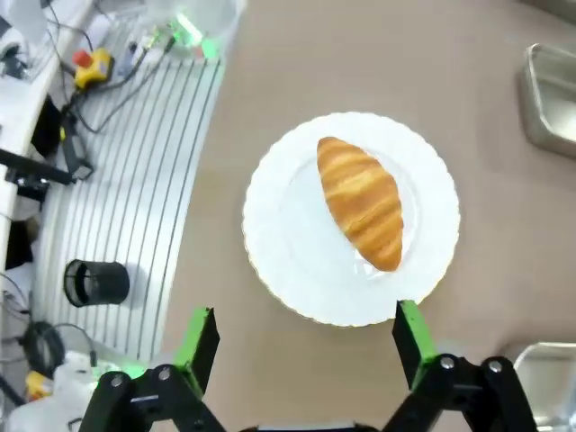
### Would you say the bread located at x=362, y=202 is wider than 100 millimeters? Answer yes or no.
no

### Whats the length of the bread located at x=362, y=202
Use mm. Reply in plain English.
Somewhere around 126 millimeters.

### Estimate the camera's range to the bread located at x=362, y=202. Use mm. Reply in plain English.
It's 285 millimeters away.

